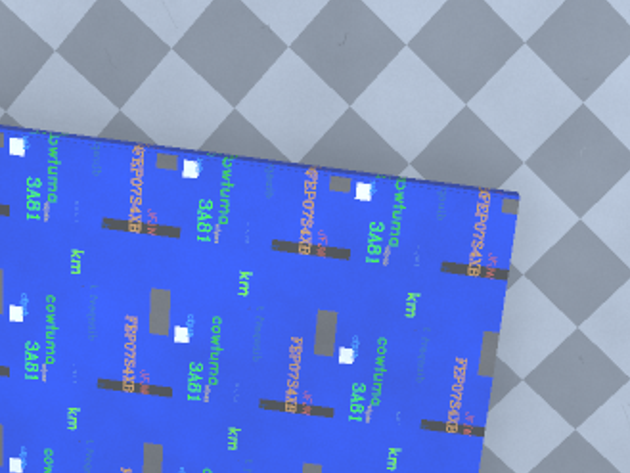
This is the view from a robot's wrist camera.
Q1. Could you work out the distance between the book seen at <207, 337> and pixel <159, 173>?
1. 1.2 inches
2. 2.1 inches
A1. 2. 2.1 inches

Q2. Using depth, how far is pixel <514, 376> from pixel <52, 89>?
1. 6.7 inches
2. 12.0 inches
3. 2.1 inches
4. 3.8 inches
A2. 1. 6.7 inches

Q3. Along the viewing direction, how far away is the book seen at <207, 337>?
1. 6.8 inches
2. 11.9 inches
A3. 2. 11.9 inches

